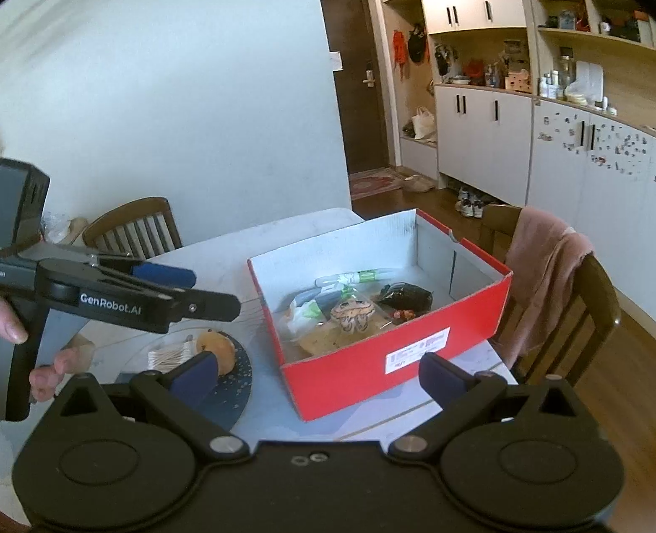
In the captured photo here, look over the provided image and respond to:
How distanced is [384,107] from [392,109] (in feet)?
0.323

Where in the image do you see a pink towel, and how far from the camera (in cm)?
(545, 264), 50.3 cm

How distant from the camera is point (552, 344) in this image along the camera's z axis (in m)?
0.545

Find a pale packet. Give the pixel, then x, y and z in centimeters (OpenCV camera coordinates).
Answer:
(169, 356), at (-22.0, 12.3, 38.2)

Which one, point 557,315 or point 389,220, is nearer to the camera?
point 389,220

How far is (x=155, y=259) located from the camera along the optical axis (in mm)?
669

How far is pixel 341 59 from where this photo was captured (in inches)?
95.21

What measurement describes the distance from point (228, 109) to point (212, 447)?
4.323ft

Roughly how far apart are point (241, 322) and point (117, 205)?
42.48 inches

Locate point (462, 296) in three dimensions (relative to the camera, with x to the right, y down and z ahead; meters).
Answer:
(0.186, 0.039, 0.402)

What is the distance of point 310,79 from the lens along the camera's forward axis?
1.159 metres

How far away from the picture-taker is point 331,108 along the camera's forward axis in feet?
4.120

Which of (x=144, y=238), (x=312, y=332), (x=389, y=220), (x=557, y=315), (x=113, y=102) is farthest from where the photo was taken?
(x=144, y=238)

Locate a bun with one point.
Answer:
[215,350]

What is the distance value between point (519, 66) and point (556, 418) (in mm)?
2317

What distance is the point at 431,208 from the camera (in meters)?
2.305

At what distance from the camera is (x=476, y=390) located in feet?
0.247

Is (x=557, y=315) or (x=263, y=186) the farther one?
(x=263, y=186)

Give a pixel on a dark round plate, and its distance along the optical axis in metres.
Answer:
[238,390], 0.349 metres

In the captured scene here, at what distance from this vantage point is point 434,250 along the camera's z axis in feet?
1.456

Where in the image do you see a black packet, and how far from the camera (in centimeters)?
(406, 295), 38.6 centimeters

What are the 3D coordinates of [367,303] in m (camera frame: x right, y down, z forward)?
(0.045, 0.042, 0.355)

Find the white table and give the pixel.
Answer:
(243,256)
